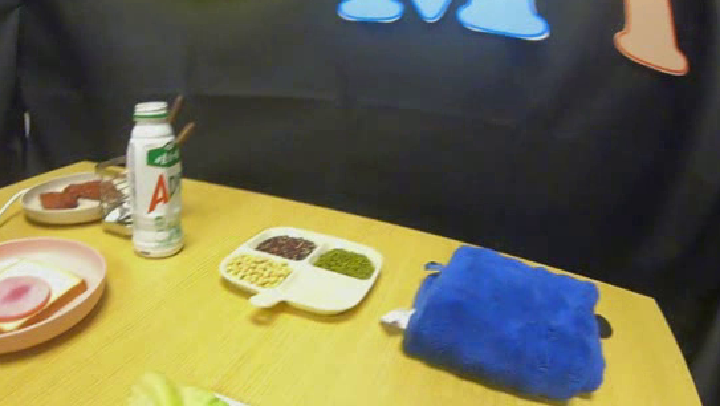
What is the Euclidean distance between the spot at (507,56) and the spot at (634,335)? Give it in inches. Just the number.
17
How far is the spot at (354,23) from me, looking through this camera? Give it in inches. Just the number.
24
Find the distance between the spot at (507,56) and the camera. Give it in inches. Just the number.
22
How long would a straight line from the spot at (542,169) to the spot at (520,138) be? Give it in inches. Just the number.
2
What distance is the spot at (542,169) from the camera at? Give it in inches. Just the number.
24
For the log: distance between the spot at (101,31) and the spot at (155,121)? Give it in inches. Just the number.
21
Of the spot at (155,121) and the spot at (520,138), is the latter farther from the camera? Reply YES or NO.
YES
